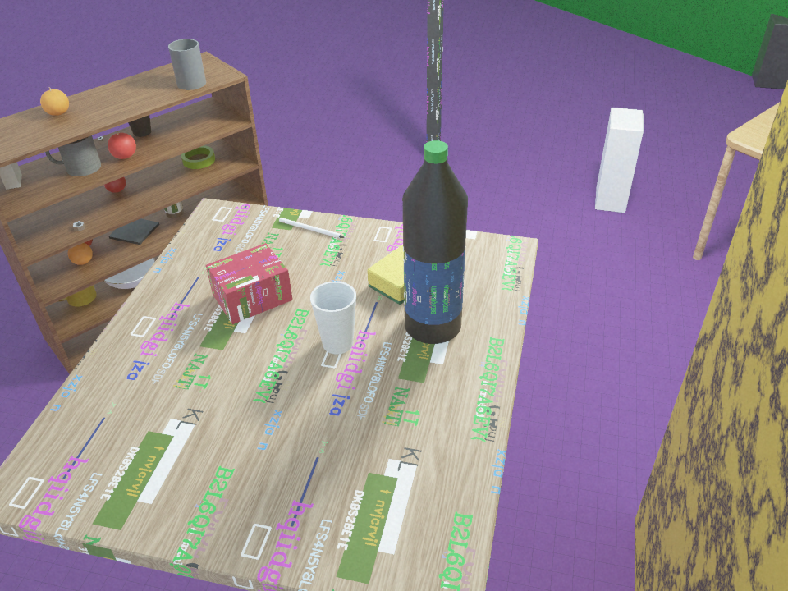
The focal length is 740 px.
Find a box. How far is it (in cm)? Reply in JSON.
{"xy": [249, 282], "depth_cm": 113.6}
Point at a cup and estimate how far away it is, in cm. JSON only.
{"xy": [335, 321], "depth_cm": 105.2}
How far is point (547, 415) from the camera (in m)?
2.039
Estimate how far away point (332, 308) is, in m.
1.110
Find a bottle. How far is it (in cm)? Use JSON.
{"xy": [434, 249], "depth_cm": 99.9}
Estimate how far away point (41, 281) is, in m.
2.065
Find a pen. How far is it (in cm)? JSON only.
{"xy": [311, 228], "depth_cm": 133.5}
